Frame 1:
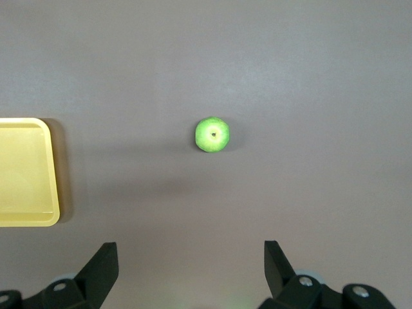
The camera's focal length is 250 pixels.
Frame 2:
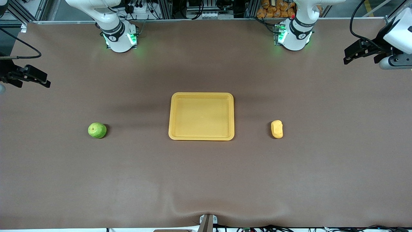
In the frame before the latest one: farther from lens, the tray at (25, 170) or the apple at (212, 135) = the tray
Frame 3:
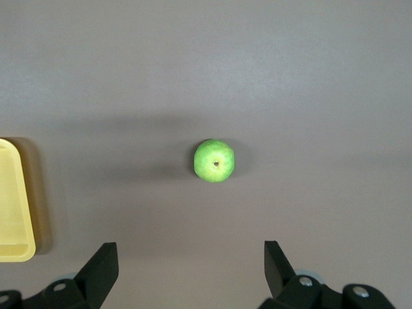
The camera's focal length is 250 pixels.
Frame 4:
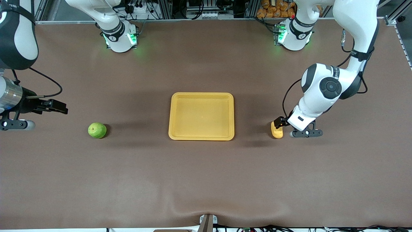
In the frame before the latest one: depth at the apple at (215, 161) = 436 millimetres
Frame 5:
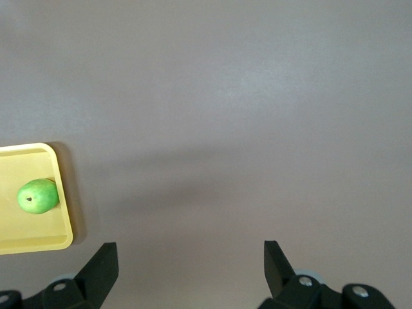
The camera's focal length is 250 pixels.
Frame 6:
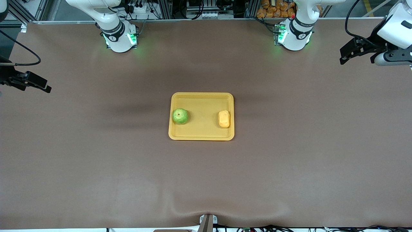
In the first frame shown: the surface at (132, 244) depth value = 644 millimetres
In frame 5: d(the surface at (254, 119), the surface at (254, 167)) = 109 millimetres
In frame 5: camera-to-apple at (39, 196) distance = 545 millimetres
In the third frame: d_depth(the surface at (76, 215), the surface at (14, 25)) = 88 millimetres
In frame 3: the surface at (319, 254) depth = 554 millimetres
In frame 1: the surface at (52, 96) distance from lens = 576 millimetres
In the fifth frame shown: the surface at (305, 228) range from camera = 591 millimetres
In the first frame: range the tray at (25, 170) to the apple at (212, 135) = 473 millimetres
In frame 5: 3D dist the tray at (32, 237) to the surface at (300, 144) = 706 millimetres
